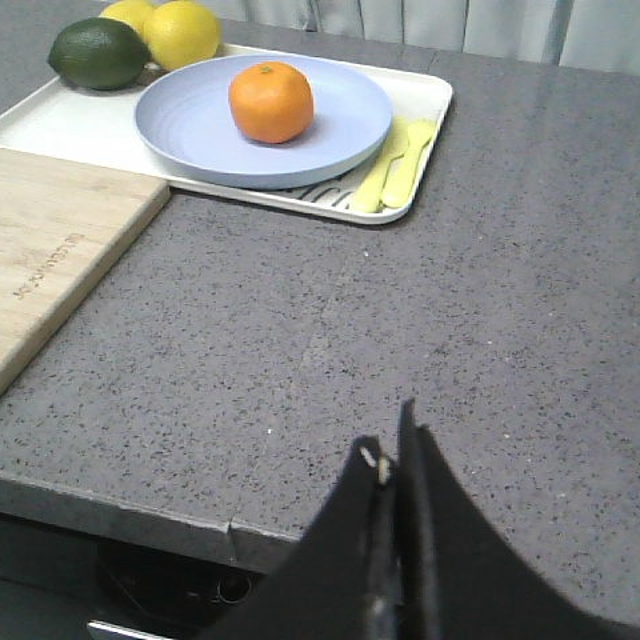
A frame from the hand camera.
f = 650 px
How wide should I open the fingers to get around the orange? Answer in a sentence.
The orange is roughly 2.8 in across.
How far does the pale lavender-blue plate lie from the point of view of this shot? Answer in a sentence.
The distance from the camera to the pale lavender-blue plate comes out to 24.1 in.
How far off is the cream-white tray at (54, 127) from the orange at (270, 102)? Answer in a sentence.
The cream-white tray lies at a distance from the orange of about 8.3 in.
